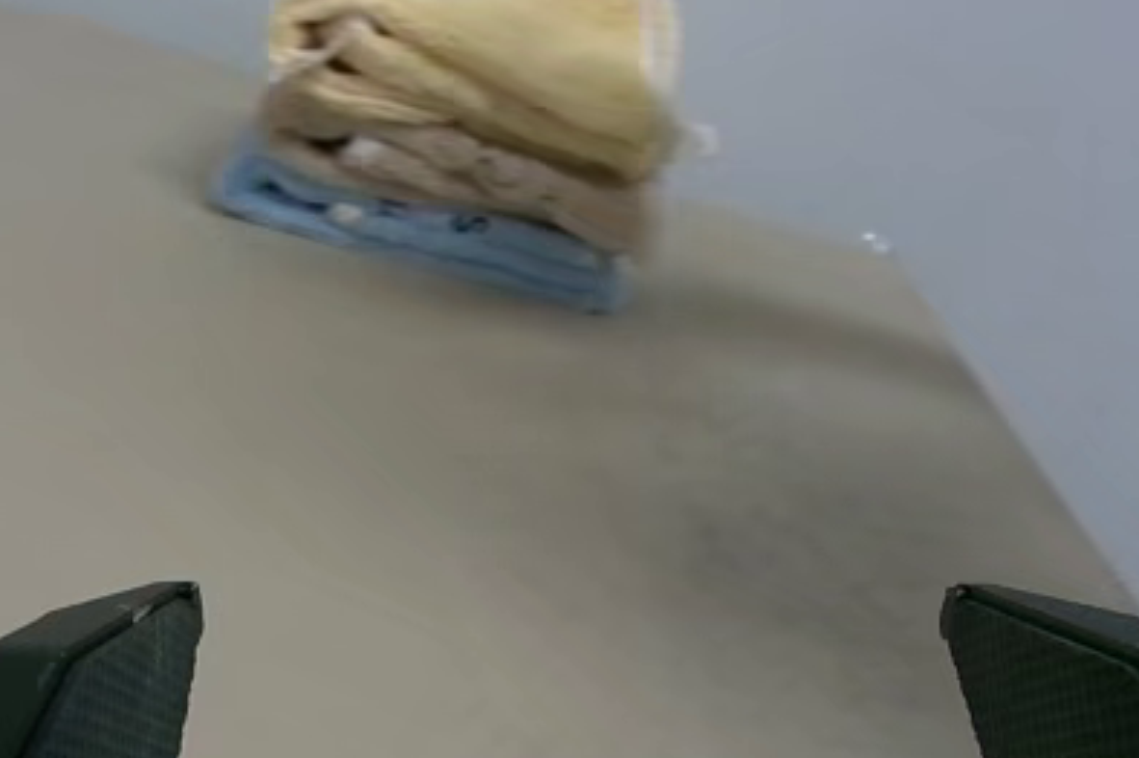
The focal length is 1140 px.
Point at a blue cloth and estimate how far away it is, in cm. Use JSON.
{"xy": [533, 261], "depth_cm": 43.0}
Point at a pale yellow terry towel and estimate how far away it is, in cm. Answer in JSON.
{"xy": [516, 24], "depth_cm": 39.7}
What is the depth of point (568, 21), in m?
0.405
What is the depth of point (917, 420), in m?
0.432
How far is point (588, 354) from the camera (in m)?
0.402
